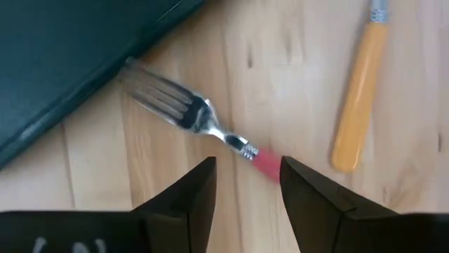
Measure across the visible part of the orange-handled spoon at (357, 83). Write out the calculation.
True size: about 1.7 cm
Edges: (348, 81), (375, 88)
Size in pixels = sqrt((375 - 348)^2 + (88 - 81)^2) = 28 px
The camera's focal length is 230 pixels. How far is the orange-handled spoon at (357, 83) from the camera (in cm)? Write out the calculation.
Depth = focal length * true size / size in pixels = 230 * 1.7 / 28 = 14.0 cm
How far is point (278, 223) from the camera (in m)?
0.159
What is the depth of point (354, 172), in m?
0.154
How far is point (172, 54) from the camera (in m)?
0.153
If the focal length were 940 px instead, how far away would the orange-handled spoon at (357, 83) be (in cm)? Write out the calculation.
Depth = focal length * true size / size in pixels = 940 * 1.7 / 28 = 57.1 cm
